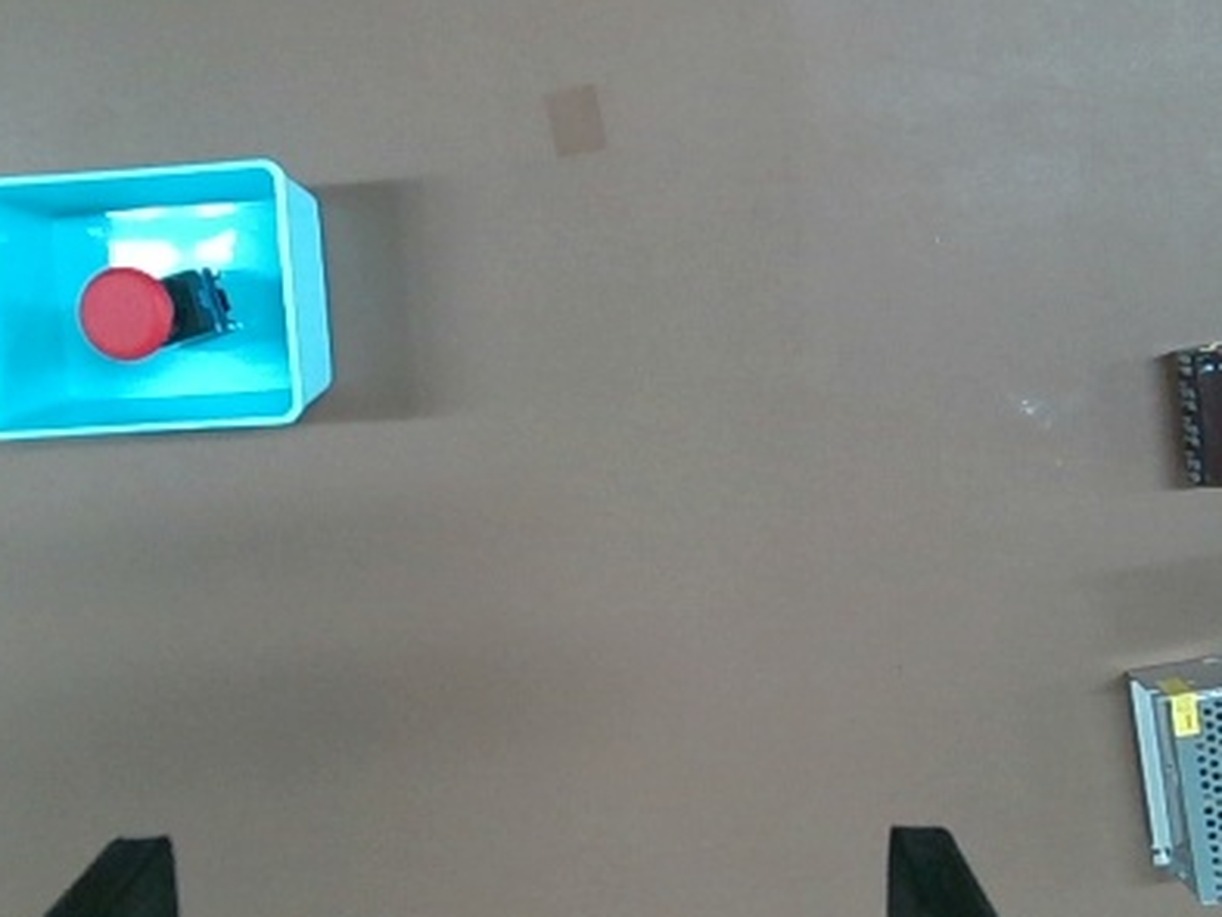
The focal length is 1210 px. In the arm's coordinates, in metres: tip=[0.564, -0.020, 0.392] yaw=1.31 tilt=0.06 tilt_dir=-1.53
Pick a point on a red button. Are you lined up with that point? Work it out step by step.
Red button: at (125, 312)
Spot straight below the gripper: (647, 445)
Offset right in the image ~ -0.209 m
Offset up in the image ~ 0.068 m
Image right, in the arm's axes = (cos(yaw), sin(yaw)) = (cos(1.31), sin(1.31)) = (0.258, 0.966)
Image up, in the arm's axes = (-sin(yaw), cos(yaw)) = (-0.966, 0.258)
Move = offset right * image right + offset up * image up = -0.209 * (0.258, 0.966) + 0.068 * (-0.966, 0.258) = (-0.120, -0.184) m
Target = tip + move = (0.564, -0.020) + (-0.120, -0.184) = (0.444, -0.204) m
Length of the move = sqrt((-0.120)**2 + (-0.184)**2) = 0.220 m
Lined up (within 0.02 m)? 0.220 >= 0.02, so no
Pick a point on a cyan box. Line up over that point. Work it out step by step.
Cyan box: at (312, 284)
Spot straight below the gripper: (647, 445)
Offset right in the image ~ -0.148 m
Offset up in the image ~ 0.077 m
Image right, in the arm's axes = (cos(yaw), sin(yaw)) = (cos(1.31), sin(1.31)) = (0.258, 0.966)
Image up, in the arm's axes = (-sin(yaw), cos(yaw)) = (-0.966, 0.258)
Move = offset right * image right + offset up * image up = -0.148 * (0.258, 0.966) + 0.077 * (-0.966, 0.258) = (-0.113, -0.123) m
Target = tip + move = (0.564, -0.020) + (-0.113, -0.123) = (0.451, -0.143) m
Length of the move = sqrt((-0.113)**2 + (-0.123)**2) = 0.167 m
Already lined up (within 0.02 m)? 0.167 >= 0.02, so no
